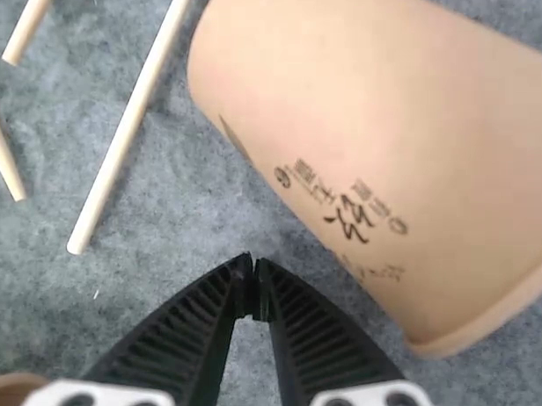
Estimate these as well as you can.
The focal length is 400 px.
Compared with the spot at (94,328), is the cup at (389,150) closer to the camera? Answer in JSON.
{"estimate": true}
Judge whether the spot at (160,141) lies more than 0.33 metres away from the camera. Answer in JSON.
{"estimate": false}
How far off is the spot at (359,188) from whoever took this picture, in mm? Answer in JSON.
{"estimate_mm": 79}
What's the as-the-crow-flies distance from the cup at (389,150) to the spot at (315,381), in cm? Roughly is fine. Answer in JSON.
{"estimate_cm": 5}
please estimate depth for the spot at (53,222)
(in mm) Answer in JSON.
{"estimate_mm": 142}
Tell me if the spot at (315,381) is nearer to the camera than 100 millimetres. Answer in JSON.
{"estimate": true}
